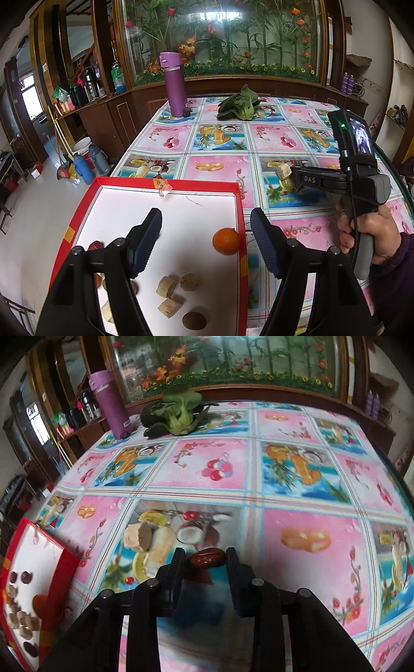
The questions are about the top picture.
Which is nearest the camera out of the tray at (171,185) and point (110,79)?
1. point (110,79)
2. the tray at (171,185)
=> 2.
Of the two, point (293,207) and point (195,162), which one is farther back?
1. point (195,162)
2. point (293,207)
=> 1.
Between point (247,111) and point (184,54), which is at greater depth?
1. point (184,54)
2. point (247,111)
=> 1.
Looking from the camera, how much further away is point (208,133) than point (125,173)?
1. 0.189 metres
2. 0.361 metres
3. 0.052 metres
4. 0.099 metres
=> 4.
